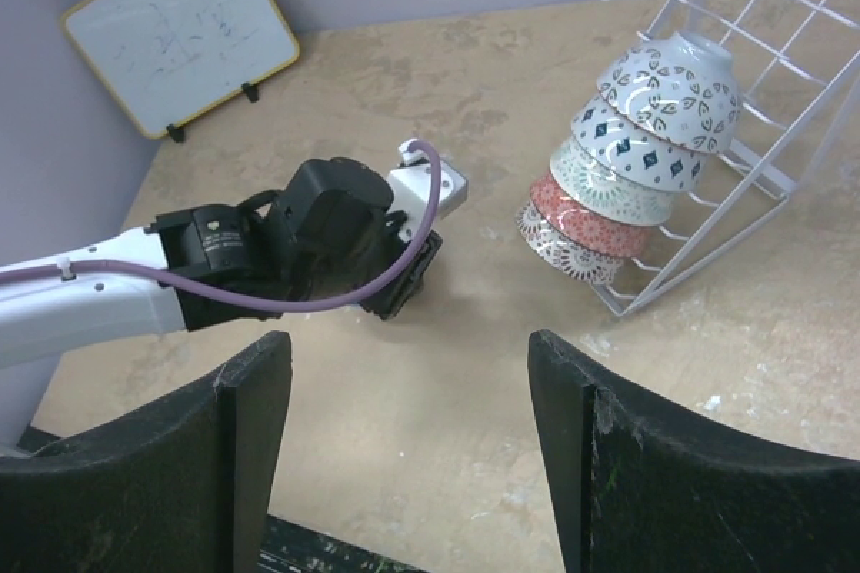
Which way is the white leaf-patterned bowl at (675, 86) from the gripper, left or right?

right

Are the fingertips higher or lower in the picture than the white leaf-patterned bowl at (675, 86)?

lower

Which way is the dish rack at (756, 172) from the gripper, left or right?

right

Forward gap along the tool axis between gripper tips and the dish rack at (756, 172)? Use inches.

10.0 in

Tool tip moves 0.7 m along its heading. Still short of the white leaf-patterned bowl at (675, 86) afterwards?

no

